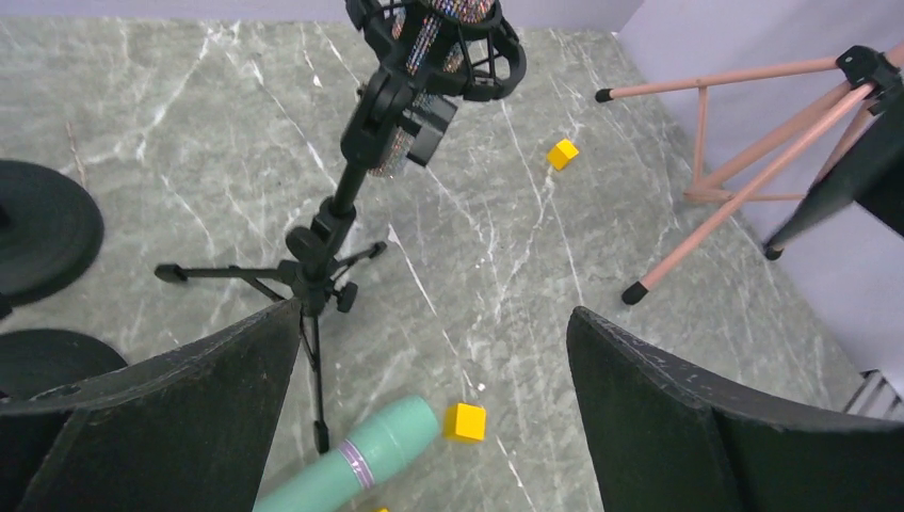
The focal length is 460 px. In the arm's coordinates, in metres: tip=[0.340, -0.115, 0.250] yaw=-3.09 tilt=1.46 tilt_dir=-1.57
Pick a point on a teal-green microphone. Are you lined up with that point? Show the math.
Teal-green microphone: at (393, 436)
Going straight down, the gripper lands at: (317, 439)
Offset right in the image ≈ 0.047 m
Offset up in the image ≈ 0.001 m
Image right, in the arm's axes = (cos(yaw), sin(yaw)) = (cos(-3.09), sin(-3.09)) = (-0.999, -0.052)
Image up, in the arm's axes = (-sin(yaw), cos(yaw)) = (0.052, -0.999)
Move = offset right × image right + offset up × image up = 0.047 × (-0.999, -0.052) + 0.001 × (0.052, -0.999) = (-0.047, -0.003) m
Target = tip + move = (0.340, -0.115) + (-0.047, -0.003) = (0.293, -0.118) m
Distance to move = √((-0.047)² + (-0.003)²) = 0.047 m
Lined up (within 0.02 m)? 0.047 ≥ 0.02, so no
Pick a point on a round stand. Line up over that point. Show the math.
Round stand: at (51, 221)
Going straight down, the gripper lands at: (317, 439)
Offset right in the image ≈ -0.203 m
Offset up in the image ≈ 0.122 m
Image right, in the arm's axes = (cos(yaw), sin(yaw)) = (cos(-3.09), sin(-3.09)) = (-0.999, -0.052)
Image up, in the arm's axes = (-sin(yaw), cos(yaw)) = (0.052, -0.999)
Move = offset right × image right + offset up × image up = -0.203 × (-0.999, -0.052) + 0.122 × (0.052, -0.999) = (0.209, -0.111) m
Target = tip + move = (0.340, -0.115) + (0.209, -0.111) = (0.549, -0.226) m
Distance to move = √(0.209² + (-0.111)²) = 0.237 m
Lined up to begin with (within 0.02 m)? 0.237 ≥ 0.02, so no
